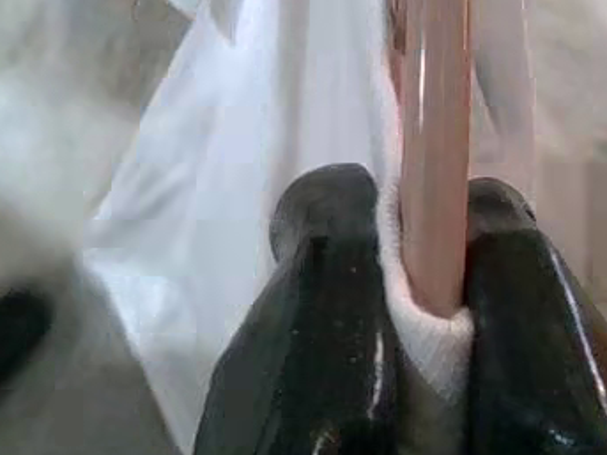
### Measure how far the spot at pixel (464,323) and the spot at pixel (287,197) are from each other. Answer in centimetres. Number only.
2.6

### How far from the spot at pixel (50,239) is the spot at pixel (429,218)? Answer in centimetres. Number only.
72.1

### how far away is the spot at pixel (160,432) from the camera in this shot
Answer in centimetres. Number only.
69.4

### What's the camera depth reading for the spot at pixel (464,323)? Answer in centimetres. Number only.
6.5

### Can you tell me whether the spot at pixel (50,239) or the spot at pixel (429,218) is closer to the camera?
spot at pixel (429,218)

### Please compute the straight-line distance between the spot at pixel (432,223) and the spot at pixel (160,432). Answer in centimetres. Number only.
67.0

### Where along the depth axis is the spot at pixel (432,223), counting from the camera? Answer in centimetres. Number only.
6.8

